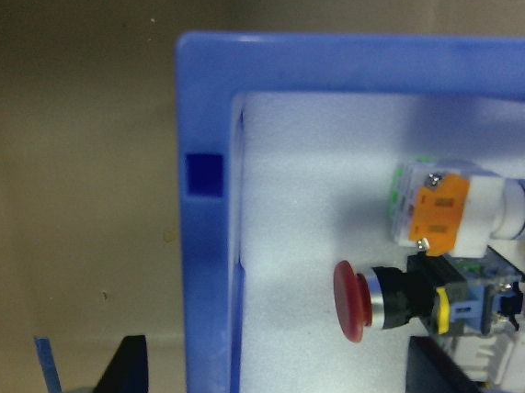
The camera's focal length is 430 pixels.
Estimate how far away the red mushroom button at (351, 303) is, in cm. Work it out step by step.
Actual span ≈ 3.6 cm
Opposite edges: (341, 261), (361, 339)
Apparent span = √((361 - 341)² + (339 - 261)²) = 81 px
Distance = focal length × actual span / apparent span = 430 × 3.6 / 81 = 19.1 cm
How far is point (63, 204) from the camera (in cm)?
24.6
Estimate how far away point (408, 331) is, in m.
0.234
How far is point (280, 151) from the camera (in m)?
0.206
